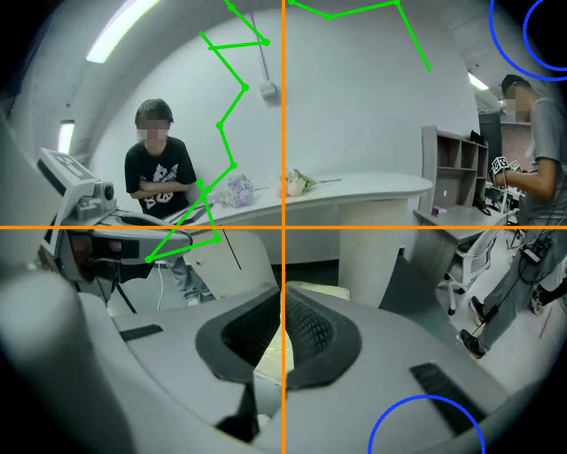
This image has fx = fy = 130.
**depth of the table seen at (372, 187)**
35.1 cm

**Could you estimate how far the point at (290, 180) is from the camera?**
39.4 cm

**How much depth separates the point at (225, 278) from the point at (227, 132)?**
16.9 cm

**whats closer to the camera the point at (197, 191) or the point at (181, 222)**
the point at (181, 222)

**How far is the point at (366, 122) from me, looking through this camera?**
62.2 cm

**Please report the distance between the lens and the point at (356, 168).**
75.4 cm

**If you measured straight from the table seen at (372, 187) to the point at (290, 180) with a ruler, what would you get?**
25.0 cm

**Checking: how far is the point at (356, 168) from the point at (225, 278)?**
96.1 cm

